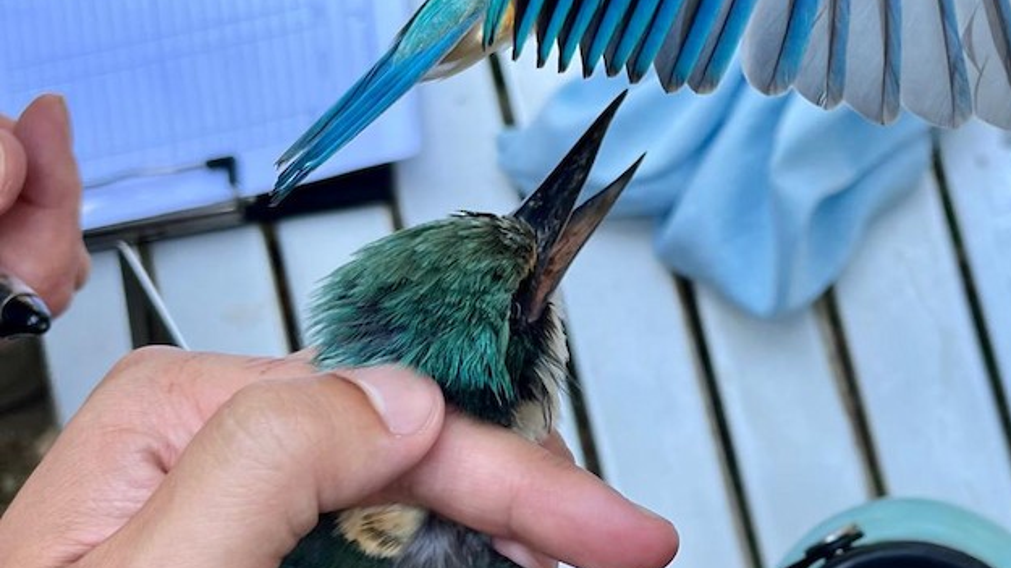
The camera is separated from the light blue cloth at (735, 180) by 0.89 meters.
From where the picture was taken, the spot at (494, 309) is about 0.67 meters away.
The camera is separated from the spot at (500, 269) by 0.67 meters.
